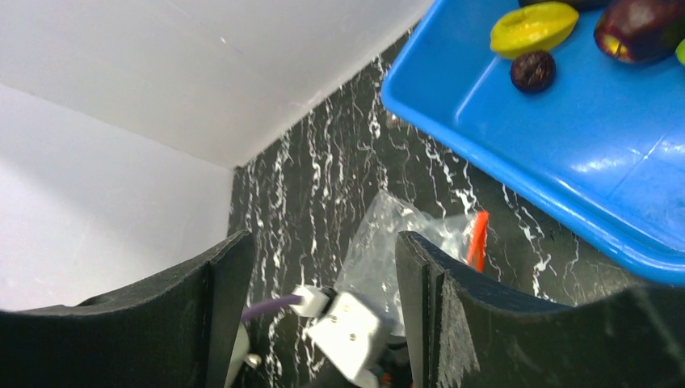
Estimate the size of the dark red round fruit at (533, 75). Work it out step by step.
Actual span ≈ 4.5 cm
Opposite edges: (528, 53), (538, 91)
Span in the image = √((538 − 528)² + (91 − 53)²) = 39 px
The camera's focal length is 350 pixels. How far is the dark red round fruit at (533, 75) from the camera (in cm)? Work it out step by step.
Distance = focal length × actual span / span in the image = 350 × 4.5 / 39 = 40.4 cm
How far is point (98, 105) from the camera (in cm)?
85.0
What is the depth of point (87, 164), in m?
0.83
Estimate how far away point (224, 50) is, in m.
0.74
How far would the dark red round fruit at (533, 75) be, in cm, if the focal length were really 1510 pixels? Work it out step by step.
Distance = focal length × actual span / span in the image = 1510 × 4.5 / 39 = 174.2 cm
